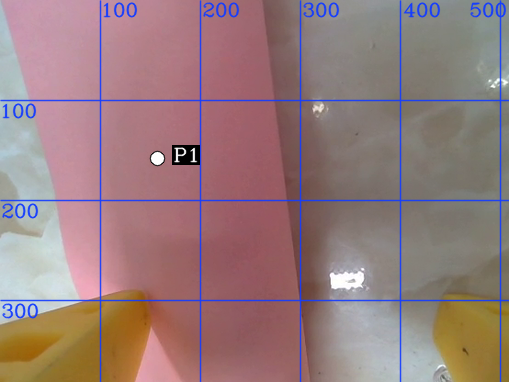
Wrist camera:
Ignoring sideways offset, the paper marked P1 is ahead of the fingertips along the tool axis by 0.014m.
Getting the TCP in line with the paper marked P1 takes 0.035m left and 0.036m up.
